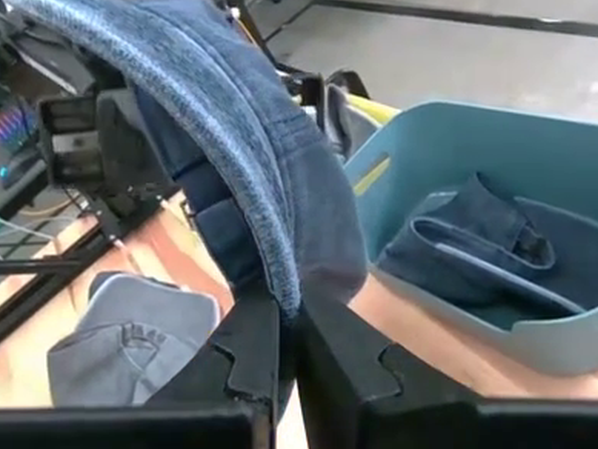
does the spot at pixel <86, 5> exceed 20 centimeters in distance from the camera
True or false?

False.

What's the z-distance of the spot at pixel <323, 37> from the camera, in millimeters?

3045 millimeters.

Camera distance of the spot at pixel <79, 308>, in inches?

31.0 inches.

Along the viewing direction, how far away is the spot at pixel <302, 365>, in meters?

0.088 meters.

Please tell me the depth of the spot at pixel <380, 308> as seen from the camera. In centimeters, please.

55.0 centimeters.

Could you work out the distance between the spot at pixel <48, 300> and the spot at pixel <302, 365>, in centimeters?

88.3 centimeters.

